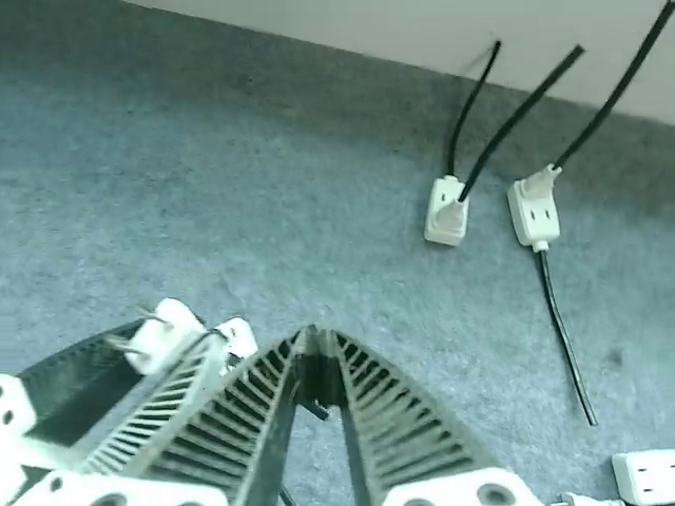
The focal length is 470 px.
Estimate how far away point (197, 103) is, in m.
0.414
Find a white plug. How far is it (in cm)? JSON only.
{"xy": [448, 213], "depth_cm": 36.6}
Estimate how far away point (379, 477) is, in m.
0.080
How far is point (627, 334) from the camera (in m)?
0.355
